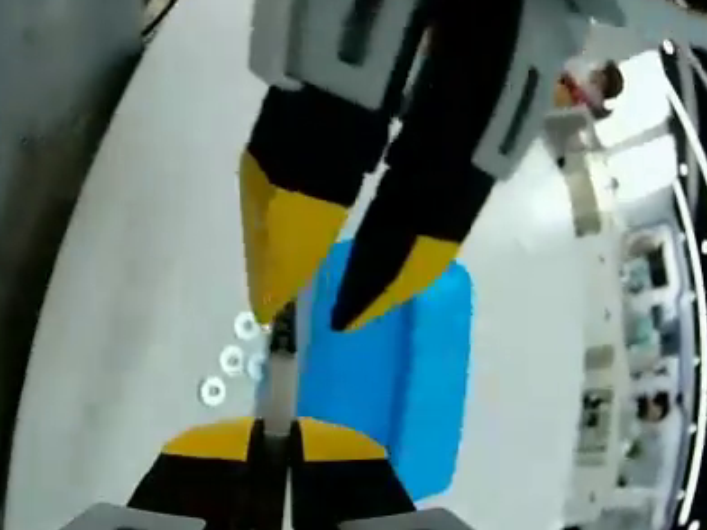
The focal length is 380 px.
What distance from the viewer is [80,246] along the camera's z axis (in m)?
0.147

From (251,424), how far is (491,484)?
479 mm

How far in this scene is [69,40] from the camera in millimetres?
125

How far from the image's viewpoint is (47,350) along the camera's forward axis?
0.420ft

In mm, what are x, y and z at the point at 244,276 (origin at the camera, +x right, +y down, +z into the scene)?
(-62, 7, 214)

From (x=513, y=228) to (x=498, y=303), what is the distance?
0.159 m

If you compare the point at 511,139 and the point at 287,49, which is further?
the point at 511,139

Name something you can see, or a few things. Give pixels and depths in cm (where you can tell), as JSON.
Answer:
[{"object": "blue container", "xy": [404, 372], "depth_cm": 30.2}, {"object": "thin metal tweezers", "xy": [275, 399]}]

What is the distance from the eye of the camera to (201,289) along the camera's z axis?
0.193 metres

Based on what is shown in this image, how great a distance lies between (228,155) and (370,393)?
194mm

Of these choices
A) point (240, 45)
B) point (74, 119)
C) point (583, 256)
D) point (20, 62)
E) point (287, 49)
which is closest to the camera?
point (287, 49)

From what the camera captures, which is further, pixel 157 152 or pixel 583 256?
pixel 583 256

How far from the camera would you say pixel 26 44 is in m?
0.099

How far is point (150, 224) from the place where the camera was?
0.176 meters

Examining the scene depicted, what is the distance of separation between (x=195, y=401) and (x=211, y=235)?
0.092 m

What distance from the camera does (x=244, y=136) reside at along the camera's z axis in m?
0.230

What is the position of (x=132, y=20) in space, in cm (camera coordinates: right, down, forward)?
(-12.4, -14.4, 16.3)

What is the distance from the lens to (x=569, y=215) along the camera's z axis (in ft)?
3.533
